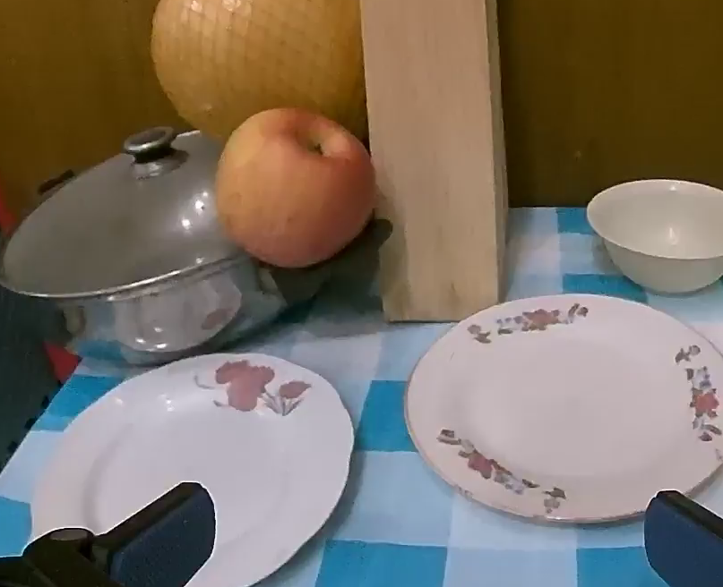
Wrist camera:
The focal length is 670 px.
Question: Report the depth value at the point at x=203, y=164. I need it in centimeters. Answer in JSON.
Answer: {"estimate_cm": 44.6}

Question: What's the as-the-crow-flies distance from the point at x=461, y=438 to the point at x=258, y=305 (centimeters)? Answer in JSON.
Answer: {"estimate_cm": 14.9}

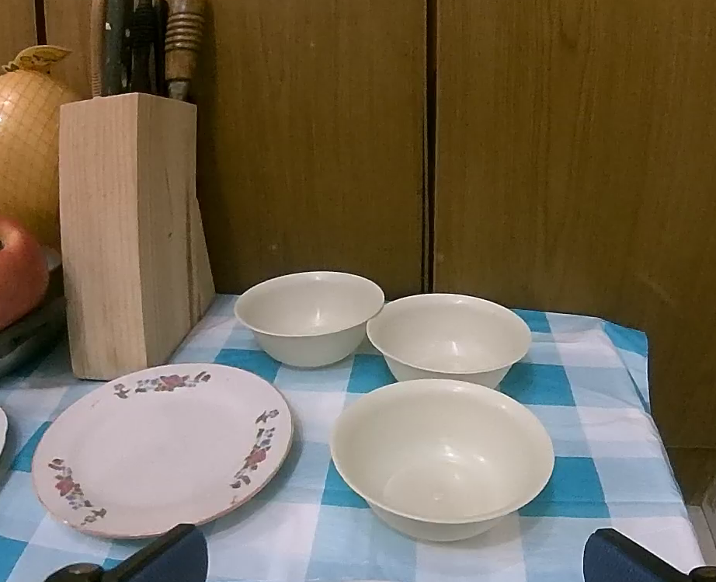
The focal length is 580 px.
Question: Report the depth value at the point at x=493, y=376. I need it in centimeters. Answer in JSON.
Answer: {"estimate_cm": 36.0}

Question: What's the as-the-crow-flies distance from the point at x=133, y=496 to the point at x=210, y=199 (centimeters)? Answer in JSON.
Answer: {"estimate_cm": 30.6}

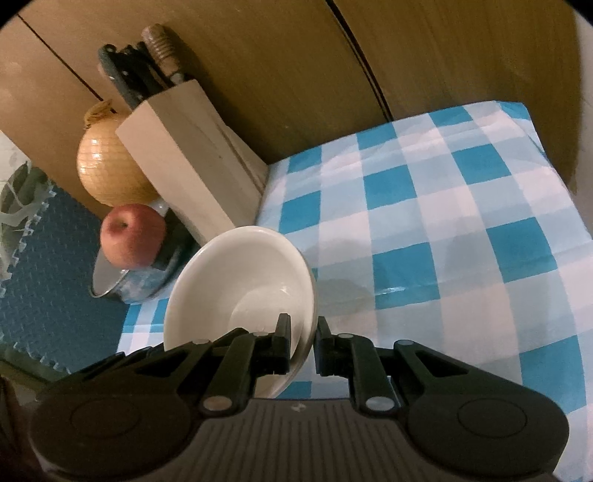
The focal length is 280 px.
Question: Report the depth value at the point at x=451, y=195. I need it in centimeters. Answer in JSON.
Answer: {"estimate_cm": 23.6}

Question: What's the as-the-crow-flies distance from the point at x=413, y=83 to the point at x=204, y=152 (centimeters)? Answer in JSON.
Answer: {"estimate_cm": 28.1}

